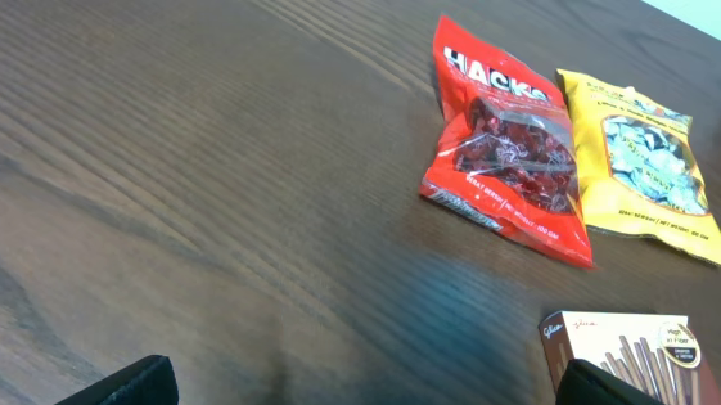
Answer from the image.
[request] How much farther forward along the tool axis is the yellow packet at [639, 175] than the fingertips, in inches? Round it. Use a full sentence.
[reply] Moving straight along its axis, the tool tip reaches the level of the yellow packet at [639, 175] after 7 in.
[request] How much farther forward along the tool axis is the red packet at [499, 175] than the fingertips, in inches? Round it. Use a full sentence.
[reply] Moving straight along its axis, the tool tip reaches the level of the red packet at [499, 175] after 6 in.
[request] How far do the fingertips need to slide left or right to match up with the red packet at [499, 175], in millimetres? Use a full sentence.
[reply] The left/right displacement of the red packet at [499, 175] relative to the tool tip is 74 mm right.
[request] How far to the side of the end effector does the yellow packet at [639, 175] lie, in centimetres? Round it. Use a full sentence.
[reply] The lateral offset of the yellow packet at [639, 175] from the gripper fingertips is 18 cm right.
